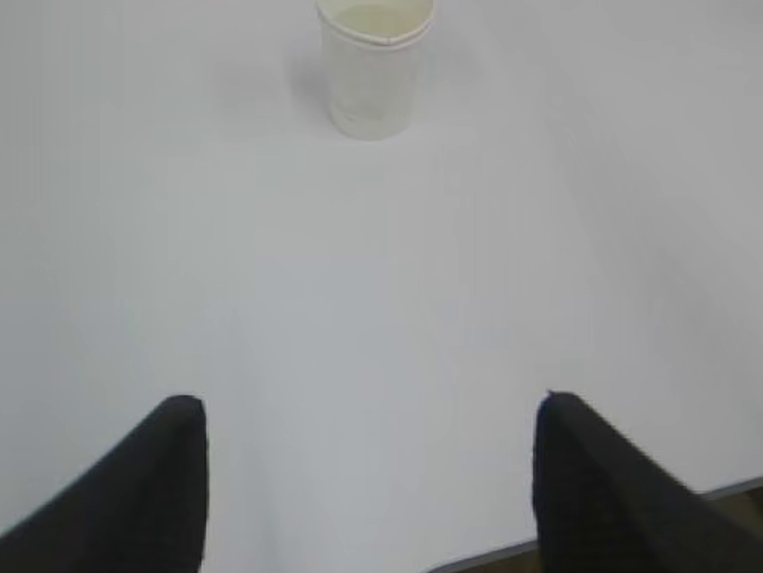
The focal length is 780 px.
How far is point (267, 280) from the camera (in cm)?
42.1
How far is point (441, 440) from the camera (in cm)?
36.5
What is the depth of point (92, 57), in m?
0.534
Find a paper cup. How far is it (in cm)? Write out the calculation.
Pixel: (376, 46)
Opposite edges: (322, 52), (416, 52)
Size in pixels = 416 - 322 = 94 px
True size ≈ 5.7 cm
Depth = focal length * true size / size in pixels = 780 * 5.7 / 94 = 47.3 cm
